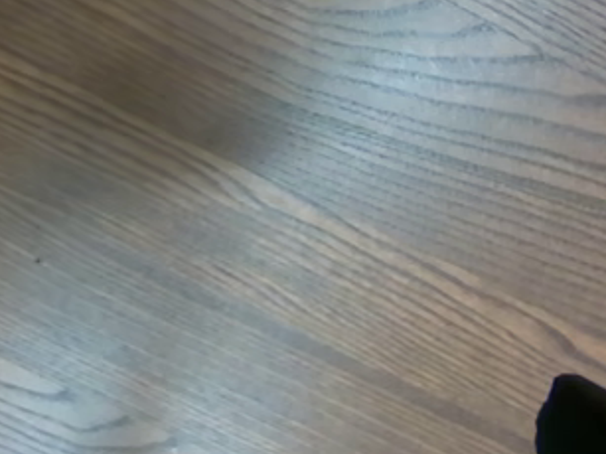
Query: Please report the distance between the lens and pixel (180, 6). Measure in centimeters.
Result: Roughly 30.9cm from the viewpoint.
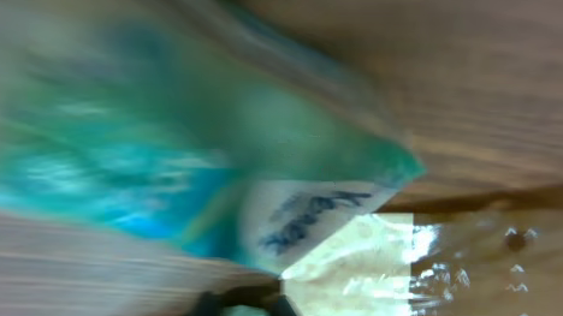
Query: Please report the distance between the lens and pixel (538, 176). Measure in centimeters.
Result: Roughly 13.0cm from the viewpoint.
